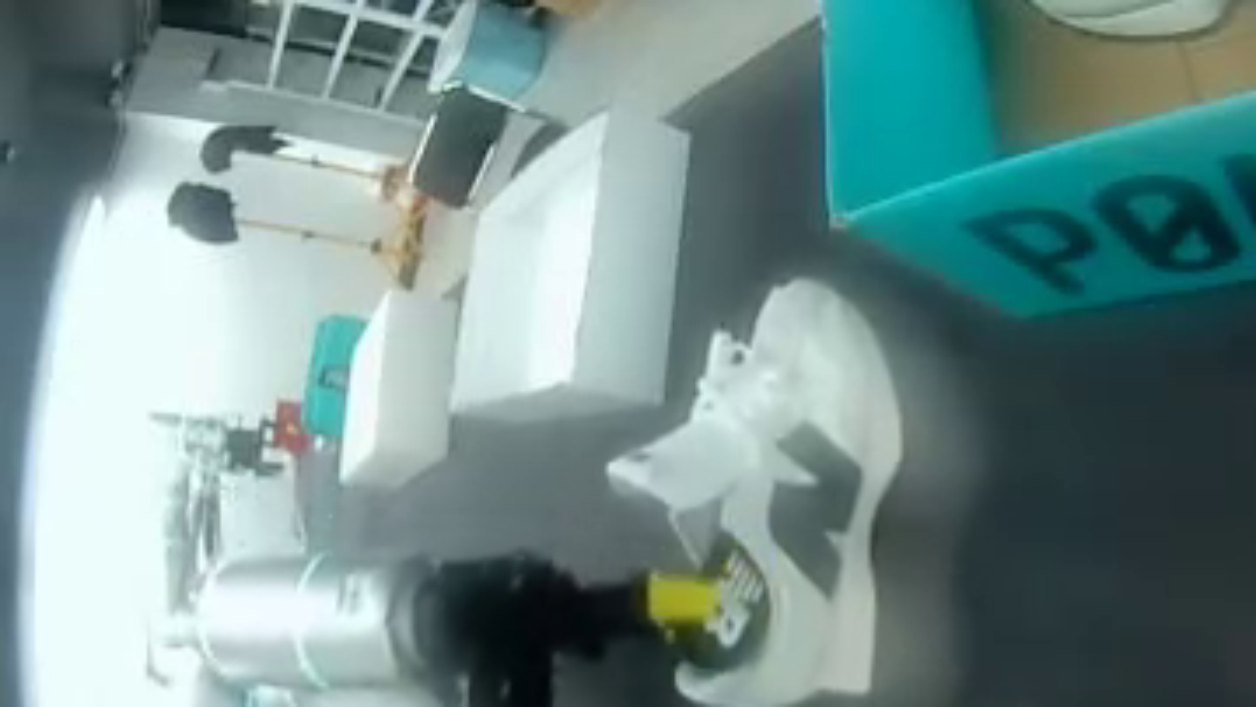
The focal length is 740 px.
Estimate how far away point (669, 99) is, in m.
2.293
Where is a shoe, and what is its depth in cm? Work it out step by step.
Pixel: (785, 446)
Edges: (722, 337), (835, 690)
Apparent span = sqrt((835 - 722)^2 + (690 - 337)^2) = 371 px
True span ≈ 24.8 cm
Distance = focal length * true span / apparent span = 740 * 24.8 / 371 = 49.5 cm
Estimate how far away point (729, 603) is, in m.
0.438
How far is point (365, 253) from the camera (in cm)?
436.6
